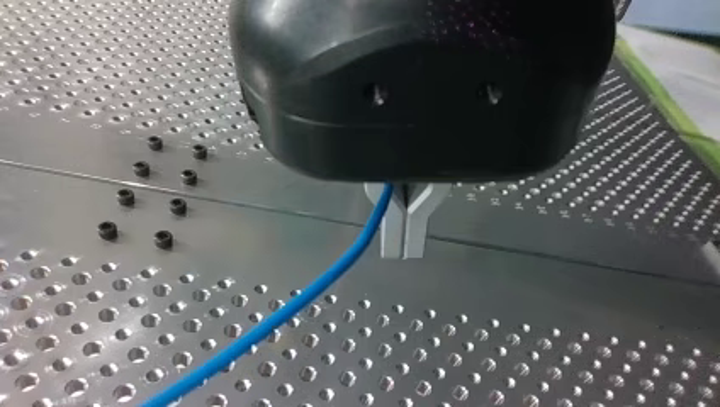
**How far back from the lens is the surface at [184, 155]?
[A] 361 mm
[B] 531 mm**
A

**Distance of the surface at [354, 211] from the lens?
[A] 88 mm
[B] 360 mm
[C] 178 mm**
B

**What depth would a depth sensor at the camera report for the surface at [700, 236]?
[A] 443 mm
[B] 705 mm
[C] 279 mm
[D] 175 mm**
A

